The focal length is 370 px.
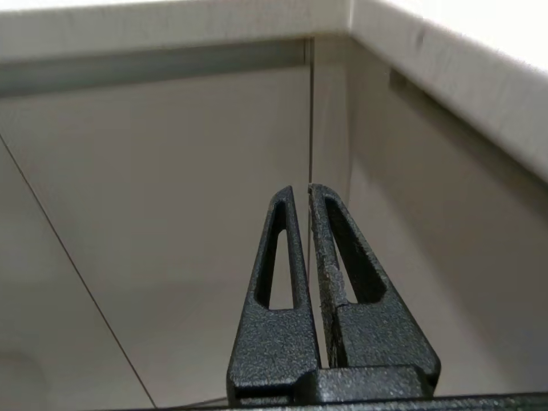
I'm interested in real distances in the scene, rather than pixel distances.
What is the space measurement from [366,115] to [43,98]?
299mm

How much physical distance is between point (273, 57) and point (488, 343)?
292mm

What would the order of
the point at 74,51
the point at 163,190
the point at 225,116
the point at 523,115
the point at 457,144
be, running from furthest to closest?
1. the point at 163,190
2. the point at 225,116
3. the point at 74,51
4. the point at 457,144
5. the point at 523,115

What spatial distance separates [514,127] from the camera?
170mm

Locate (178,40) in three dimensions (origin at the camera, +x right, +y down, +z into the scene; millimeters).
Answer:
(-80, -139, 311)

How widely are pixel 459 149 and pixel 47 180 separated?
1.266ft

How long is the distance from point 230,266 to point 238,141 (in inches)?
7.51

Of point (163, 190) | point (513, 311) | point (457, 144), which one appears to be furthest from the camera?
point (163, 190)

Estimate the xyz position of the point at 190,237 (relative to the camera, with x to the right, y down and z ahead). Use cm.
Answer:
(-10.5, 4.1, 46.3)

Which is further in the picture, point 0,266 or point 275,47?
point 0,266

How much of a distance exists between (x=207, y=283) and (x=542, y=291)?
1.345 feet

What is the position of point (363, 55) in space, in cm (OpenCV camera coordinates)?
(8.1, -13.6, 33.4)

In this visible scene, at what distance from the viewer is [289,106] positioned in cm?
37.9

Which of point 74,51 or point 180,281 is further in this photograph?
point 180,281

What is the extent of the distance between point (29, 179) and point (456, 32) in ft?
1.315

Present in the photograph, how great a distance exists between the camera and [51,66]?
1.042ft

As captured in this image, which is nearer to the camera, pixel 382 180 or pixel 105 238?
pixel 382 180

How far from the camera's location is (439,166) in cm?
25.9

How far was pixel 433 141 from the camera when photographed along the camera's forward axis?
0.261 metres

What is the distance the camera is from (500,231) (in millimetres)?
213

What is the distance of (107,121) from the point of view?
0.357 metres

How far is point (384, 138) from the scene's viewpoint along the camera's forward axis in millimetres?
331

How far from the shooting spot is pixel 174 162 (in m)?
0.396
